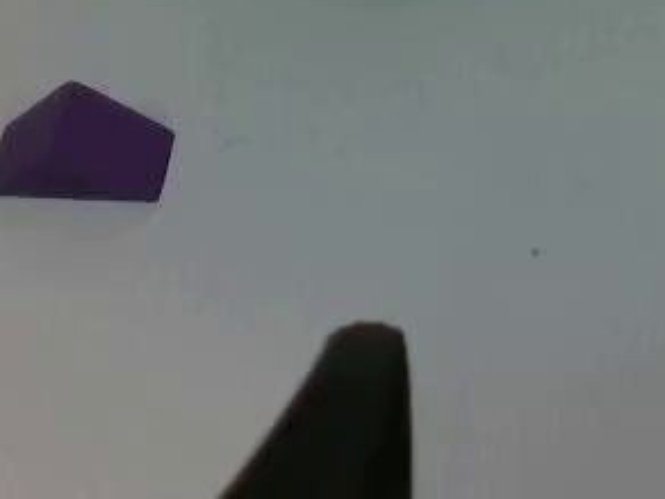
<question>If the camera stays put, does the purple triangular block at x=80, y=144 need to go right or left to end up horizontally centred?
[A] right
[B] left</question>
<answer>[A]</answer>
<question>Is the purple triangular block at x=80, y=144 narrow enough to grasp if the fingers open to 0.025 metres?
[A] No
[B] Yes</question>
<answer>[A]</answer>
